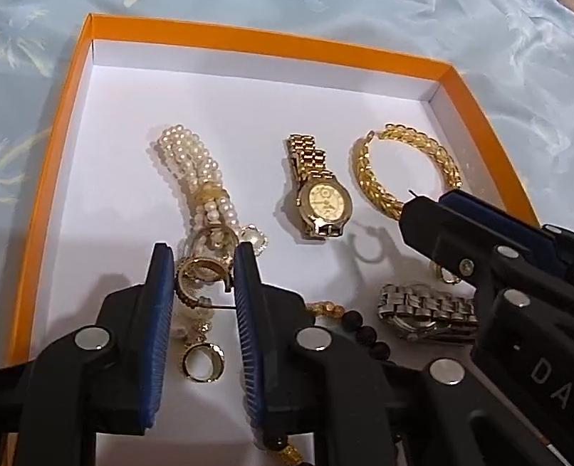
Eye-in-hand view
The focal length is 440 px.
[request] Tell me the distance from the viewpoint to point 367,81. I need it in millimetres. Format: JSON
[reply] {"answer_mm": 233}
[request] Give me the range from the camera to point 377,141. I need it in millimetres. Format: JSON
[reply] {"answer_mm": 220}
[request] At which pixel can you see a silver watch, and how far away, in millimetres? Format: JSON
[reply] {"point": [423, 308], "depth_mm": 164}
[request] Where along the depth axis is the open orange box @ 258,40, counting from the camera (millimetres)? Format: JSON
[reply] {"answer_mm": 199}
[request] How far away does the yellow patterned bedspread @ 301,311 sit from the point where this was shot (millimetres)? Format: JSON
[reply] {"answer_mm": null}
